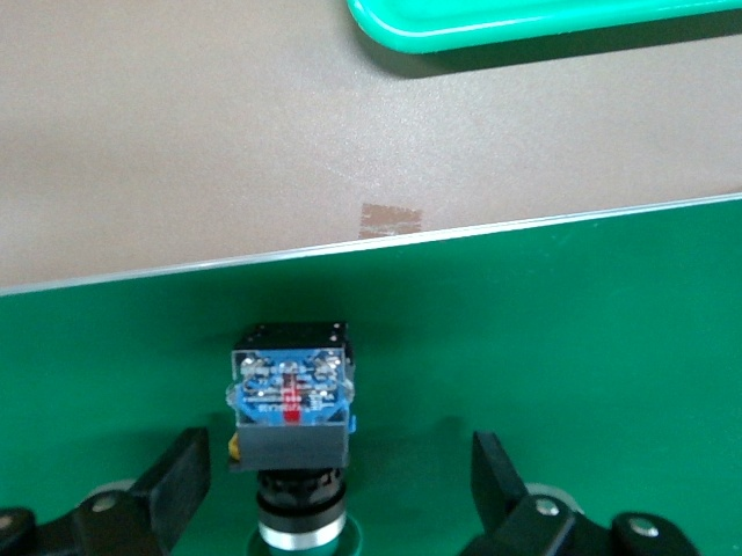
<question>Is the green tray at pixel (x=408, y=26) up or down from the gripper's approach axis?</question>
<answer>Up.</answer>
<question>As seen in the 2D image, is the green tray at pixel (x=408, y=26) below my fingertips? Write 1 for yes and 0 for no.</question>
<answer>0.</answer>
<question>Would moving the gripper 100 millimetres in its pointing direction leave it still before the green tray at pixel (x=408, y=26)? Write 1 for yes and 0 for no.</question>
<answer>0</answer>
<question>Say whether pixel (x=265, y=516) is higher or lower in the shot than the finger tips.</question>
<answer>Lower.</answer>
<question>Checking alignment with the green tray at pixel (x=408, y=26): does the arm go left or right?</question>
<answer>Right.</answer>
